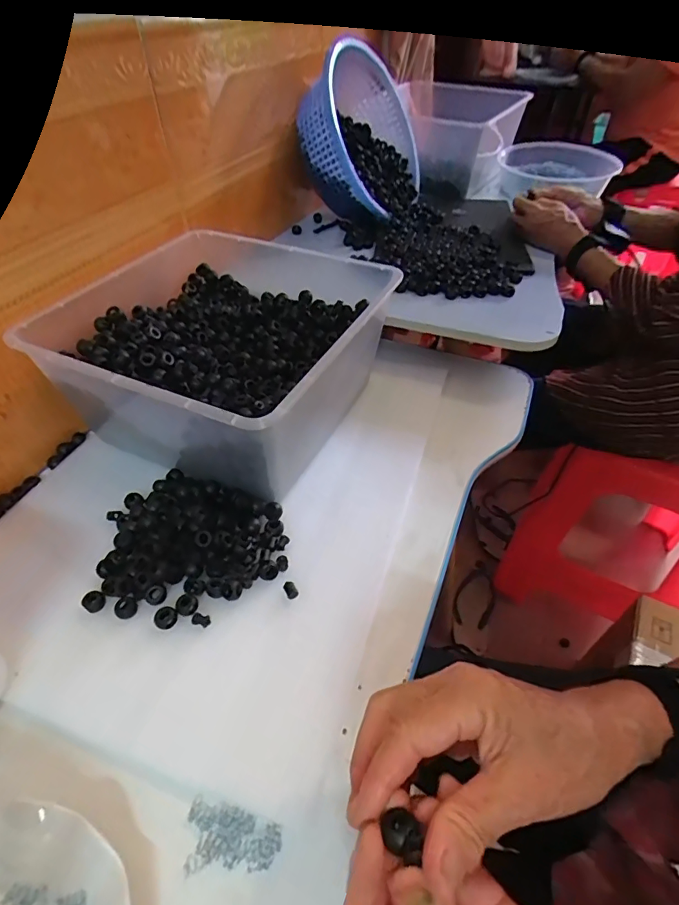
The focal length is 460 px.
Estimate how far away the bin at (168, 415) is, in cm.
53.0
